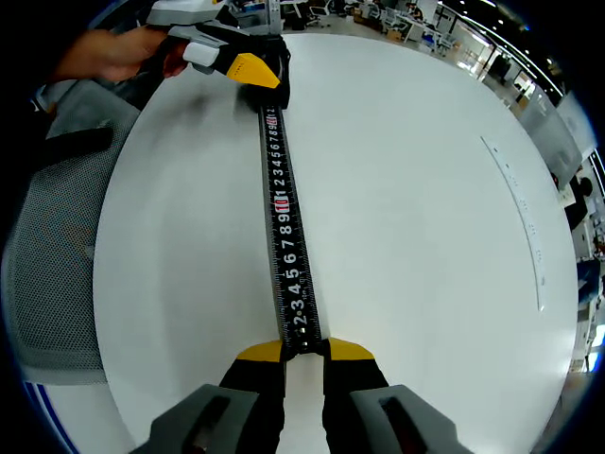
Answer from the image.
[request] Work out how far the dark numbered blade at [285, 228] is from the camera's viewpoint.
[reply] 12.5cm
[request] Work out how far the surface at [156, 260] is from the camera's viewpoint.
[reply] 13.9cm
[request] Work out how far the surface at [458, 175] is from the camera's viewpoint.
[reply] 17.3cm
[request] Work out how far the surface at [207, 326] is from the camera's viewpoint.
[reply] 12.7cm
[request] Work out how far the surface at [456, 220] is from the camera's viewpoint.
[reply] 15.6cm
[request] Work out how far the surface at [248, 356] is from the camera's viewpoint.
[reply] 8.2cm
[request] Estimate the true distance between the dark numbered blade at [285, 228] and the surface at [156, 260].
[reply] 12.1cm
